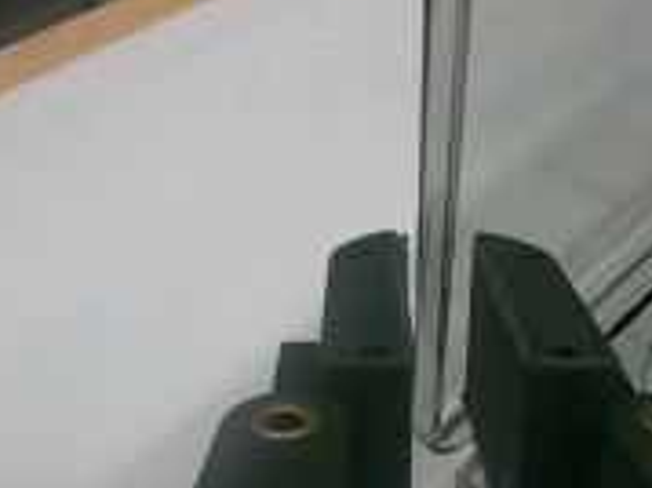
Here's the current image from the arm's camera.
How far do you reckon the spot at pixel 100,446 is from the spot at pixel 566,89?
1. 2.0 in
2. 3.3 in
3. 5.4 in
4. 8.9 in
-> 3. 5.4 in
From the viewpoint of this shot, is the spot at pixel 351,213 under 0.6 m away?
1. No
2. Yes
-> 2. Yes
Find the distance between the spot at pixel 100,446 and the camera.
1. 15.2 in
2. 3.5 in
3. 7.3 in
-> 3. 7.3 in
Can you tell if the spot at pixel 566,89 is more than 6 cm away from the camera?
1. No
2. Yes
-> 2. Yes
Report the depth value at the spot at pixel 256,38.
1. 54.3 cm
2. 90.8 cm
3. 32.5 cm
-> 3. 32.5 cm
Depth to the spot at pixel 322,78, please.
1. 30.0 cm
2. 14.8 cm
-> 1. 30.0 cm
